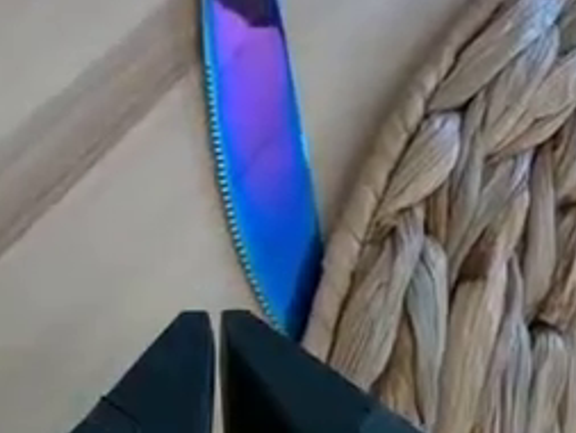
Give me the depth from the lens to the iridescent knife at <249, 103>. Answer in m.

roughly 0.149 m

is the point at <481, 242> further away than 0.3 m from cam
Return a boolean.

false

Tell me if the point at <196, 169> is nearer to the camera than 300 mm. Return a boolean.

true

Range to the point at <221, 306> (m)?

roughly 0.143 m

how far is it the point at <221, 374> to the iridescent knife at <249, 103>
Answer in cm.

roughly 7.1 cm

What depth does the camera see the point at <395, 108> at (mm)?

roughly 174 mm

